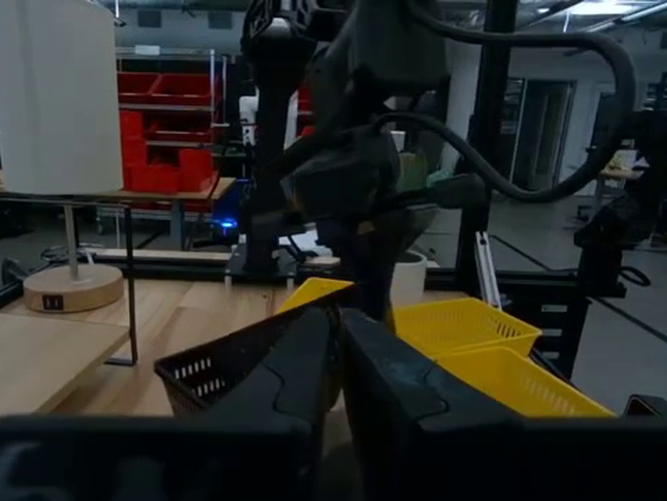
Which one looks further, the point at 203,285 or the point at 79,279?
the point at 203,285

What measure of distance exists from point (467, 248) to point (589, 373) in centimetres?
196.4

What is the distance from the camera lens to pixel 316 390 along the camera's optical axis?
0.066 meters

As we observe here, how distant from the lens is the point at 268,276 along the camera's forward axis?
30.75 inches

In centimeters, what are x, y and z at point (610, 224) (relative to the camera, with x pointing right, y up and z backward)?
(47.0, 4.3, -79.9)

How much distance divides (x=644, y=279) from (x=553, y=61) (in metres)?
4.981

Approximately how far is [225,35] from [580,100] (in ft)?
12.629

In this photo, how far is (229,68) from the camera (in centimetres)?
360.4

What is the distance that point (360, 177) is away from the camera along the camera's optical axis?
0.965 ft

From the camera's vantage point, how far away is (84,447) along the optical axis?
0.105 ft

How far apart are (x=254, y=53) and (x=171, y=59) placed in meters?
3.684

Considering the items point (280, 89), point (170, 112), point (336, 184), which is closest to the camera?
point (336, 184)

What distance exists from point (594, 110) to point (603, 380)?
12.785 feet

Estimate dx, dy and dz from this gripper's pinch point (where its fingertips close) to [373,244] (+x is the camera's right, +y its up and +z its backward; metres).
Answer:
(0.027, 0.025, -0.232)

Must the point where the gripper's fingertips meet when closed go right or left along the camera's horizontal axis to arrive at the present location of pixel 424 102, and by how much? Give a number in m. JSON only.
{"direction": "right", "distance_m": 0.057}

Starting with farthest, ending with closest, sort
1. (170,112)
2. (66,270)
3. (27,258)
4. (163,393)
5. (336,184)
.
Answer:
(170,112)
(27,258)
(66,270)
(163,393)
(336,184)

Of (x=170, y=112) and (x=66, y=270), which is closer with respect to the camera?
(x=66, y=270)

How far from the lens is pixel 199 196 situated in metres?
2.157

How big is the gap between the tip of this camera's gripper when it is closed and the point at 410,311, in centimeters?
46.9

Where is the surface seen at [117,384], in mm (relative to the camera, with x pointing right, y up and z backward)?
(-229, -142, -456)

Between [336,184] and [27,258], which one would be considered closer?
[336,184]

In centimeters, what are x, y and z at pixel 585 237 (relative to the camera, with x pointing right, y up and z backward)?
(45.2, 2.3, -84.3)

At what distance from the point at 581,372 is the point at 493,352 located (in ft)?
7.349

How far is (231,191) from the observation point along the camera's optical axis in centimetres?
254.8

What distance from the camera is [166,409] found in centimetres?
42.4

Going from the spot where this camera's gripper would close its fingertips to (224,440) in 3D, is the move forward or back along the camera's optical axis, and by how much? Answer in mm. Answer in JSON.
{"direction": "back", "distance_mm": 76}

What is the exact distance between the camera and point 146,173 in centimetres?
208.3
